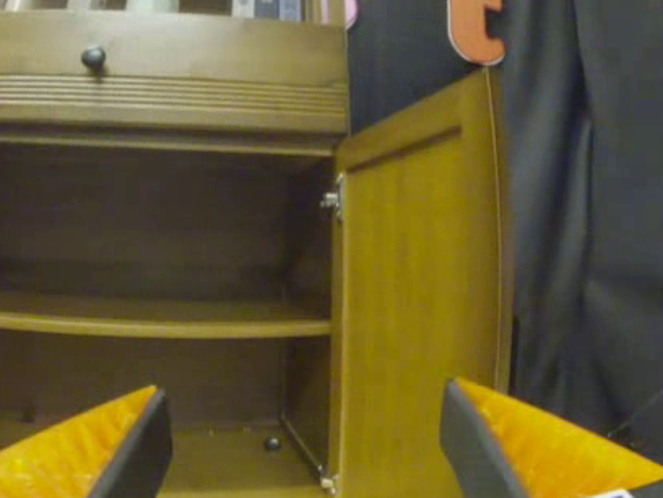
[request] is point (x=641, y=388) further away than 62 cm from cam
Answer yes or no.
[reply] Yes.
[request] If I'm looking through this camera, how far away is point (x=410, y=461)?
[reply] 42.1 cm.
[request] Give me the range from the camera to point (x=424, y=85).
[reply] 104.6 cm.
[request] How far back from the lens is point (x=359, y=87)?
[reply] 100.7 cm.
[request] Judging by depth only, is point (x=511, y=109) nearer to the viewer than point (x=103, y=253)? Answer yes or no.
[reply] No.
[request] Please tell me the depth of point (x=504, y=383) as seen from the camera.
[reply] 30.7 cm.
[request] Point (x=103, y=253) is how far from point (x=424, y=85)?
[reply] 75.0 cm.
